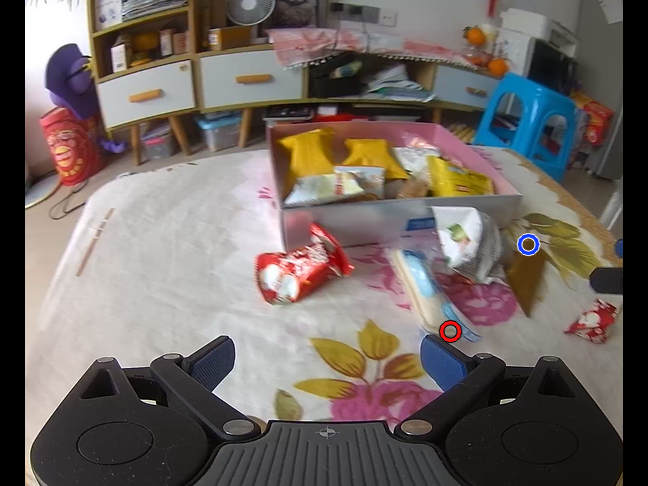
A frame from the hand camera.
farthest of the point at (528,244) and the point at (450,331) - The point at (528,244)
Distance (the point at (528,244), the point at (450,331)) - 158 mm
